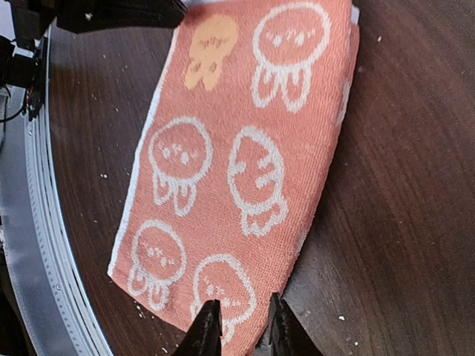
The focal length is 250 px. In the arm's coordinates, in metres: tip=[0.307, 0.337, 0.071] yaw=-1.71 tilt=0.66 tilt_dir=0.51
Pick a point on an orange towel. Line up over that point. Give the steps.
Orange towel: pixel (238, 142)
Going straight down, the gripper lands at: (276, 283)
Error right in the image ≈ -0.020 m
Error up in the image ≈ 0.078 m
Image right, in the arm's axes = (cos(yaw), sin(yaw)) = (cos(-1.71), sin(-1.71)) = (-0.139, -0.990)
Image up, in the arm's axes = (-sin(yaw), cos(yaw)) = (0.990, -0.139)
Move = error right × image right + error up × image up = -0.020 × (-0.139, -0.990) + 0.078 × (0.990, -0.139) = (0.080, 0.009) m
Goal = tip + move = (0.307, 0.337) + (0.080, 0.009) = (0.387, 0.346) m
Length of the move = √(0.080² + 0.009²) = 0.081 m
Already lined up (within 0.02 m)? 0.081 ≥ 0.02, so no
